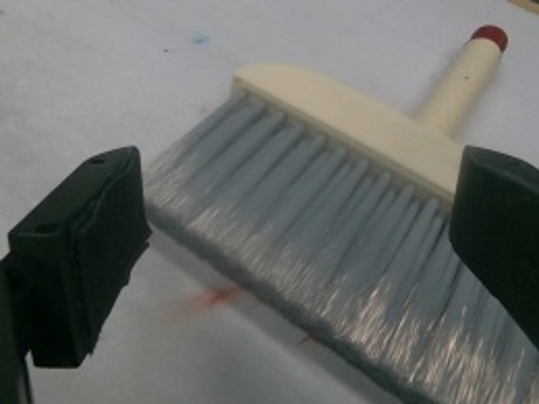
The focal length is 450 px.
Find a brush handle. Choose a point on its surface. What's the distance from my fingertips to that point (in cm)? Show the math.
Where the fingertips would meet: pixel (298, 187), depth ≈ 11.2 cm
Brush handle: pixel (450, 102), depth ≈ 20.9 cm
Forward = object depth − fingertip depth = 20.9 − 11.2 = 9.7 cm
Right of the fingertips ≈ 7.9 cm
Down from the fingertips ≈ -3.4 cm
Total distance = √(forward² + right² + down²) = √(9.7² + 7.9² + (-3.4)²) = 13.0 cm
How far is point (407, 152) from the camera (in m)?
0.173
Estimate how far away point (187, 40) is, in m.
0.241
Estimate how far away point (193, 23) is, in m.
0.255
